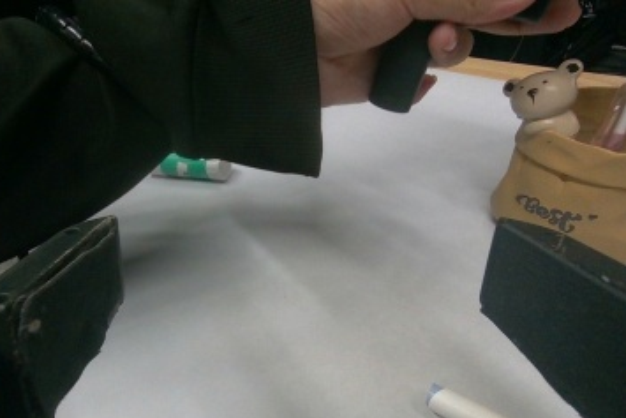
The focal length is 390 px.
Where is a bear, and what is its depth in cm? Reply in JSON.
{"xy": [542, 94], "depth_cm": 18.9}
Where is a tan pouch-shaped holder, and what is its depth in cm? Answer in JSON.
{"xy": [565, 189], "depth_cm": 19.7}
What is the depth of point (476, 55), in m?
1.42
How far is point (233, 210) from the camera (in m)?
0.33
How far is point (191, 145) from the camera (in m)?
0.20
